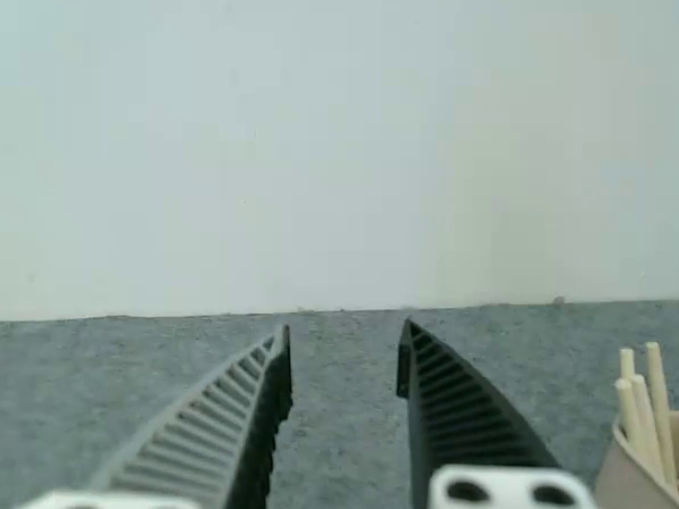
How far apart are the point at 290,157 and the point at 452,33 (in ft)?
0.60

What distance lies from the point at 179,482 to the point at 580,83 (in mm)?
527

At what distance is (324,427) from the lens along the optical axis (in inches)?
13.95

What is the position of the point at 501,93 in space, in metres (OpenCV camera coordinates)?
(0.153, -0.153, 0.492)

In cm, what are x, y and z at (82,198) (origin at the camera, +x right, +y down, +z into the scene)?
(-23.9, -5.2, 48.0)

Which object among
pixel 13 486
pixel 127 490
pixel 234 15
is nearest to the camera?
pixel 127 490

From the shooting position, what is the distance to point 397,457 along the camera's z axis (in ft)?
1.15

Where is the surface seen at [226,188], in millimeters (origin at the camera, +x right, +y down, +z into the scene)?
(-109, -65, 499)

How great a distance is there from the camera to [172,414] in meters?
0.09

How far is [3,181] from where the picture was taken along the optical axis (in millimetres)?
462

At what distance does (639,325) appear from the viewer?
0.57 meters

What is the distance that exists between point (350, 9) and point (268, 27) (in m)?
0.07

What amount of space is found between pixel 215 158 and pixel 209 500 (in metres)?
0.44

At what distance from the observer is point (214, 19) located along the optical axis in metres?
0.42

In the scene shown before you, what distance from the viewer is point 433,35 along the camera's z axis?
458 millimetres

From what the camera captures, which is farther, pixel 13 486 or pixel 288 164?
pixel 288 164

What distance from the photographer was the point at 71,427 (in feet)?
1.07

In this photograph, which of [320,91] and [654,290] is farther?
[654,290]

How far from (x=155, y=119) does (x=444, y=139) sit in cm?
27.1

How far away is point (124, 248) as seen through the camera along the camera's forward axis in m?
0.50

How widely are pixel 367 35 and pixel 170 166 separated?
0.21 m

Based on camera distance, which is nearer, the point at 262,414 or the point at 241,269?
the point at 262,414

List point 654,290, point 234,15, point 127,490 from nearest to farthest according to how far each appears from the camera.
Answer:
point 127,490 → point 234,15 → point 654,290
